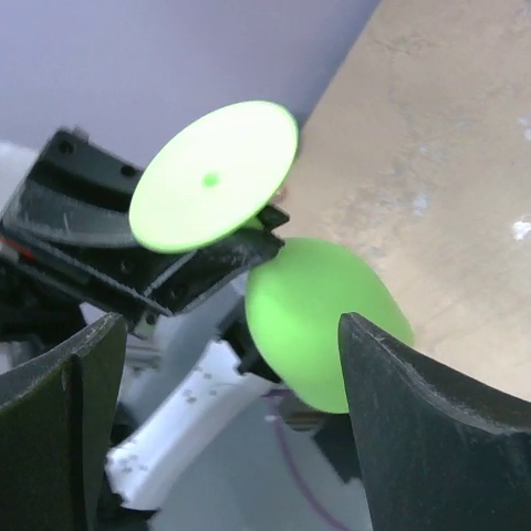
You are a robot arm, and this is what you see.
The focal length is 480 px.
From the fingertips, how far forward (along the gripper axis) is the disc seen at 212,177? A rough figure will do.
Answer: Estimated 0.06 m.
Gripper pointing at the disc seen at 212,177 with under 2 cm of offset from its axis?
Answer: Yes
